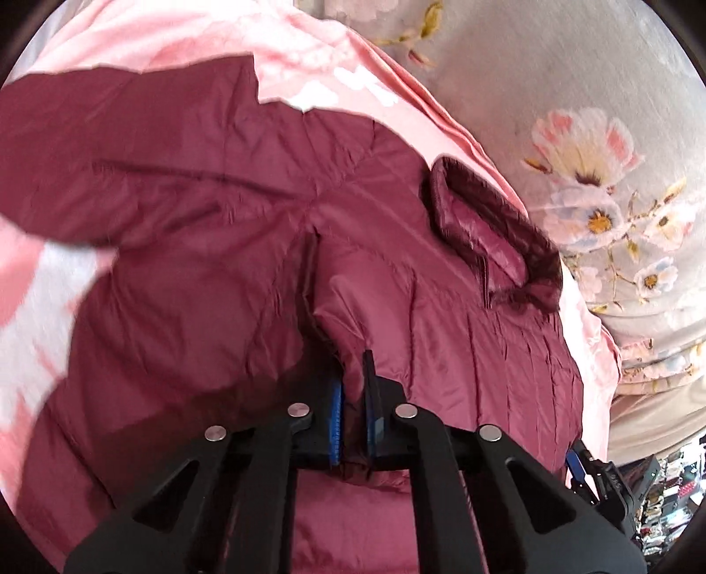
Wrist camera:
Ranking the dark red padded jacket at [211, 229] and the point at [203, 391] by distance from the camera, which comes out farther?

The dark red padded jacket at [211, 229]

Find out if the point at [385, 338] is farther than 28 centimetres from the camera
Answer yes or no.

No

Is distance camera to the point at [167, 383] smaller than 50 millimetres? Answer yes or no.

No

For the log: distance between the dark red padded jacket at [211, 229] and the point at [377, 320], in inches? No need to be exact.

About 4 inches

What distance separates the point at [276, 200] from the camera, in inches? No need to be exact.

About 6 inches

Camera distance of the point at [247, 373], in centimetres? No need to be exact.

About 11 centimetres

